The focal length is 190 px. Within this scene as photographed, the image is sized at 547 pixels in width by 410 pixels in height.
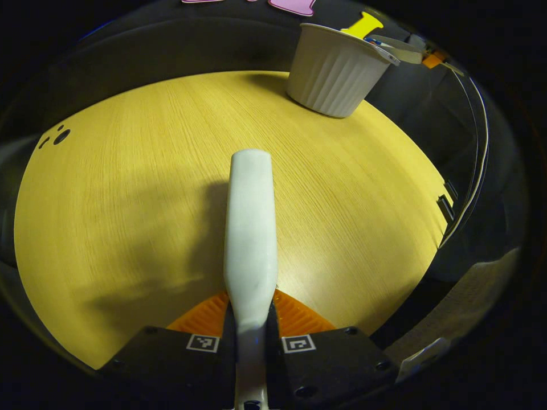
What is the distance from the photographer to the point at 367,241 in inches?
9.43

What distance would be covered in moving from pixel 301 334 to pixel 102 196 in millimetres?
280

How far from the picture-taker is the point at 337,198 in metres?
0.260

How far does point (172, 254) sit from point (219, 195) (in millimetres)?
98

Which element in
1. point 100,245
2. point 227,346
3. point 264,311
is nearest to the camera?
point 227,346

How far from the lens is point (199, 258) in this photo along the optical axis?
17.3 centimetres

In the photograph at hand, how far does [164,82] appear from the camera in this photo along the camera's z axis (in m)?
0.322

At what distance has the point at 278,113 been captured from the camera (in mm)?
330

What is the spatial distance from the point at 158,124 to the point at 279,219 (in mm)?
275

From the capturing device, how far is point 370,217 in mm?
262

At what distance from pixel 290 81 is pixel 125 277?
52.2 cm

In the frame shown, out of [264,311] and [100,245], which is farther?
[100,245]

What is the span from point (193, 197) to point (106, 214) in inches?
4.92

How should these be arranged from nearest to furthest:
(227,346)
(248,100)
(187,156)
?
(227,346) → (187,156) → (248,100)

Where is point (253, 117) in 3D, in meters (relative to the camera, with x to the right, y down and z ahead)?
(-0.032, -0.188, 0.304)

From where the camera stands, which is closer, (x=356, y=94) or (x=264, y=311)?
(x=264, y=311)

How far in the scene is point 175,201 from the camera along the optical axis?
0.194 m

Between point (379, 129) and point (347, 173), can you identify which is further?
point (379, 129)

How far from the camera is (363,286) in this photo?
0.206 m

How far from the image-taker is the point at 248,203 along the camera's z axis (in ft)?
0.418

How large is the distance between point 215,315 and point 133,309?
4.89 inches

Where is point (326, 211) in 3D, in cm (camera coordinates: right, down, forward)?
(7.4, 1.0, 24.4)

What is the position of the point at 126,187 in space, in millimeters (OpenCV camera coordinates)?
(-193, -28, 182)
